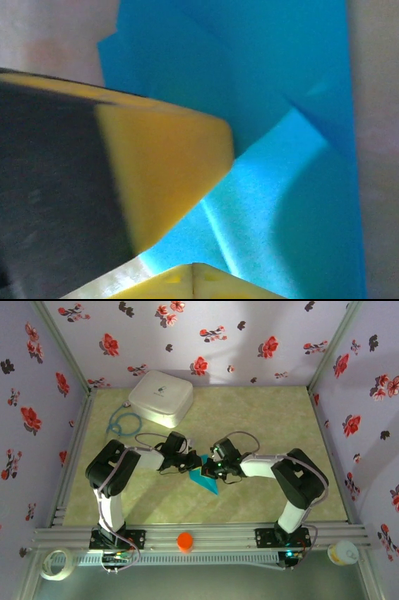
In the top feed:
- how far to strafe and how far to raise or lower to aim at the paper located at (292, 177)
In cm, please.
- 2.7 cm right / 3.8 cm up
